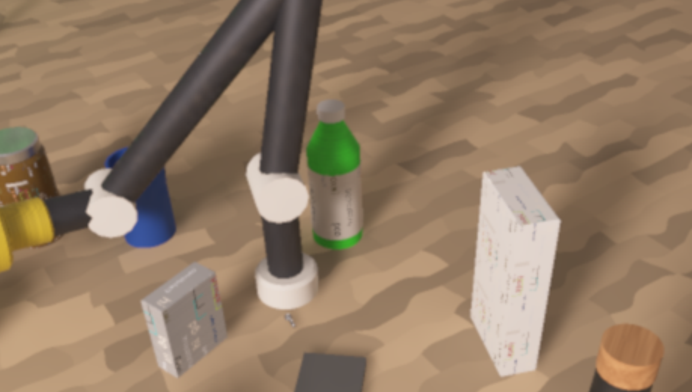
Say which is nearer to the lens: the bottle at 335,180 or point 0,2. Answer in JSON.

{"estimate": "bottle at 335,180"}

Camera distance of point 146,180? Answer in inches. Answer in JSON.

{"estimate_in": 32.2}

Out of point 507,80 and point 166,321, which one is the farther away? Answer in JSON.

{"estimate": "point 507,80"}

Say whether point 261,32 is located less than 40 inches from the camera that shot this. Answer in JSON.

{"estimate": true}

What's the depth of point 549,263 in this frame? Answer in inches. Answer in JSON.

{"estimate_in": 27.3}

